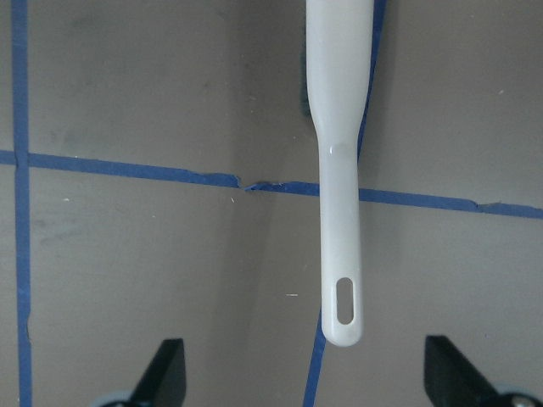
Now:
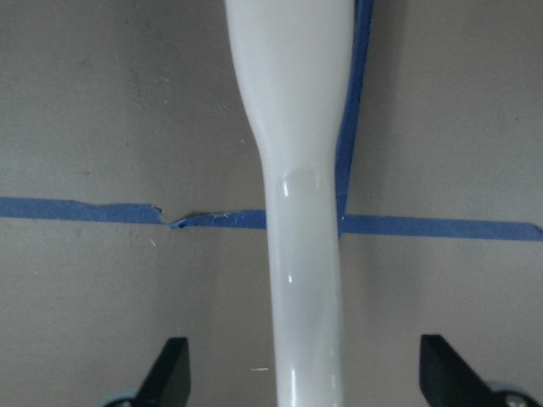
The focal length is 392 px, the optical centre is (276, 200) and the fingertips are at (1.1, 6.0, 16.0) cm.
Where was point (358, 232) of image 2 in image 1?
[362, 200]
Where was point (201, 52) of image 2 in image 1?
[275, 84]
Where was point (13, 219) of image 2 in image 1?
[147, 179]
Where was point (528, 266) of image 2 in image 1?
[470, 230]
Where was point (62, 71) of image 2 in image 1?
[193, 90]
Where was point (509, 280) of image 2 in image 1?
[458, 239]
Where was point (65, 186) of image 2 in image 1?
[183, 160]
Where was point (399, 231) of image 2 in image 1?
[387, 200]
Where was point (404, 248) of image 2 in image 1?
[390, 212]
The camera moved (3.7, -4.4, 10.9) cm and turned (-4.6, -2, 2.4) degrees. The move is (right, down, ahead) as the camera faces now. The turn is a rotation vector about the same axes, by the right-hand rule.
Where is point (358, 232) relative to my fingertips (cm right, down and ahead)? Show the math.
Match in image 1: (362, 200)
Lens distortion: small
Corrected for the turn = (362, 200) rotated by (4.6, 2, -2.4) degrees = (376, 164)
Disparity in y = 164 - 232 = -68 px
Pixels from centre = 164 - 200 = -36 px
Depth = (focal length * move down - pixels from centre * move ahead) / disparity = (392 * (-4.4) - (-36) * 10.9) / (-68) = (-1724.8 - (-392.4)) / (-68) = -1332.4 / (-68) = 19.6 cm
Right of the camera = (x - centre x) * depth / focal length = (358 - 276) * 19.6 / 392 = 4.1 cm
Down from the camera = (y - centre y) * depth / focal length = (232 - 200) * 19.6 / 392 = 1.6 cm
Offset = (right, down, depth) - fingertips = (4.1, 1.6, 19.6) - (1.1, 6.0, 16.0) = (3.0, -4.4, 3.6) cm
If I closed now, would that point be between the fingertips? no
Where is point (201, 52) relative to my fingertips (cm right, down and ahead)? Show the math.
Match in image 1: (275, 84)
Lens distortion: small
Corrected for the turn = (275, 84) rotated by (4.6, 2, -2.4) degrees = (283, 49)
Disparity in x = 283 - 201 = 82 px
Pixels from centre = 283 - 276 = 7 px
Depth = (focal length * move right - pixels from centre * move ahead) / disparity = (392 * 3.7 - 7 * 10.9) / 82 = (1450.4 - 76.3) / 82 = 1374.1 / 82 = 16.8 cm
Right of the camera = (x - centre x) * depth / focal length = (201 - 276) * 16.8 / 392 = -3.2 cm
Down from the camera = (y - centre y) * depth / focal length = (52 - 200) * 16.8 / 392 = -6.3 cm
Offset = (right, down, depth) - fingertips = (-3.2, -6.3, 16.8) - (1.1, 6.0, 16.0) = (-4.3, -12.3, 0.8) cm
If I closed now, would that point be between the fingertips? no
